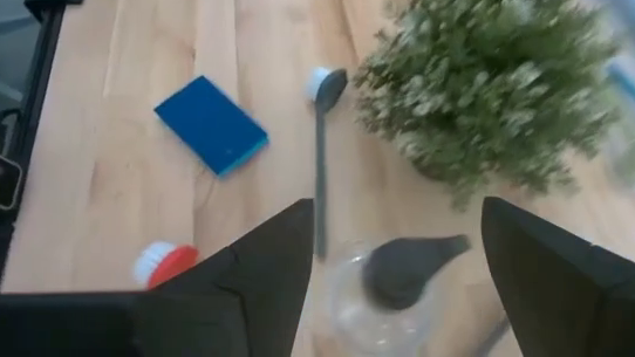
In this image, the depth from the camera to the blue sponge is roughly 377 millimetres.
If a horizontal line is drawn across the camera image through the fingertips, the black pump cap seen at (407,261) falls below it.
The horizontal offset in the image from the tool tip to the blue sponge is 159 millimetres left.
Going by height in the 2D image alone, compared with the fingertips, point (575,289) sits lower.
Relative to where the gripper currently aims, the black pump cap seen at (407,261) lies 6 millimetres right and 44 millimetres down.
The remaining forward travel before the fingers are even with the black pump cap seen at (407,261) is 35 millimetres.
